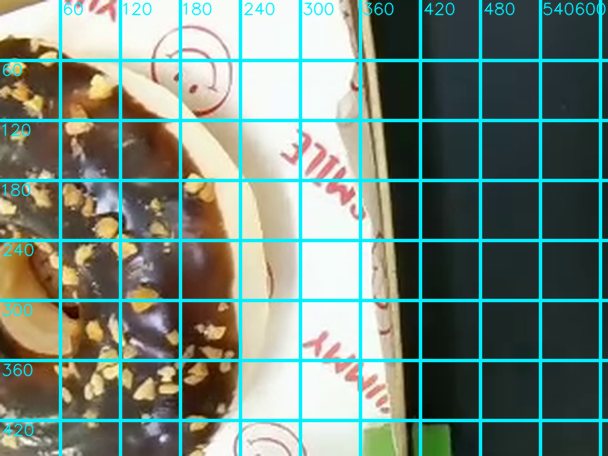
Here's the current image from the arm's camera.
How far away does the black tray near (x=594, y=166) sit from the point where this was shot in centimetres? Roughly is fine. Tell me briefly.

It's roughly 13 cm from the lens.

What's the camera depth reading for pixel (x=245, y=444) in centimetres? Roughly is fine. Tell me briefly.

It's roughly 16 cm from the lens.

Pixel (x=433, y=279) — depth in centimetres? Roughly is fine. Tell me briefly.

It's 15 cm away.

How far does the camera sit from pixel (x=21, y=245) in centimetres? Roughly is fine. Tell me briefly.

14 cm or so.

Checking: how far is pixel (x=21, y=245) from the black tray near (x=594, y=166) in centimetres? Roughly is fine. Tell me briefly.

They're about 11 cm apart.

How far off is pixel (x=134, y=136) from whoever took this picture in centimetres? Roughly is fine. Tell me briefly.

That's 12 cm.

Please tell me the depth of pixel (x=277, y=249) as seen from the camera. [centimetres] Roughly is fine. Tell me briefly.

Roughly 14 cm.

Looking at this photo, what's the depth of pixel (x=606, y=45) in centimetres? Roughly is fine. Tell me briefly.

Its depth is about 12 cm.

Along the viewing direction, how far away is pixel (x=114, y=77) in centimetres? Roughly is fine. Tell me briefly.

Approximately 12 cm.

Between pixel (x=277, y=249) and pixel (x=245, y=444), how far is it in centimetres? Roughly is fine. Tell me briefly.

I'd say 5 cm.

